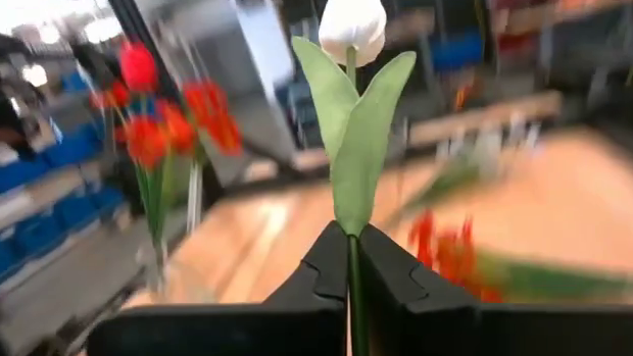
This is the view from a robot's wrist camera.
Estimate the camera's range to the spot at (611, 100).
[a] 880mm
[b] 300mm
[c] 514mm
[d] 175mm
c
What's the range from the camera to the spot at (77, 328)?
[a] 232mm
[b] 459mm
b
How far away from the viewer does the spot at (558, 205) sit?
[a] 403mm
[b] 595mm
a
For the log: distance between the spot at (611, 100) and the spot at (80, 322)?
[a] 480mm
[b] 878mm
b
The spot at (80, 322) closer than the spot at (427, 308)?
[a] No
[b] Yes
a
